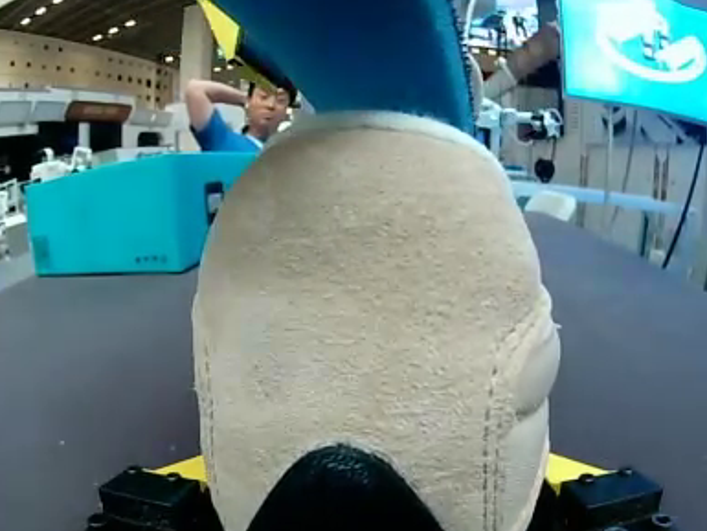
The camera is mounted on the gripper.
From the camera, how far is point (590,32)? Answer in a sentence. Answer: The distance from the camera to point (590,32) is 44.2 in.
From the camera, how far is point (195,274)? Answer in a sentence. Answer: The distance from the camera to point (195,274) is 16.6 in.
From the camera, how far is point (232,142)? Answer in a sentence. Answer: The distance from the camera to point (232,142) is 55.9 in.
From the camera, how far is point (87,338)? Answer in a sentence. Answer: The distance from the camera to point (87,338) is 10.1 in.
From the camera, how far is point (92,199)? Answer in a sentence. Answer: The distance from the camera to point (92,199) is 16.3 in.
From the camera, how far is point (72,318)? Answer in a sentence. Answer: The distance from the camera to point (72,318) is 11.7 in.
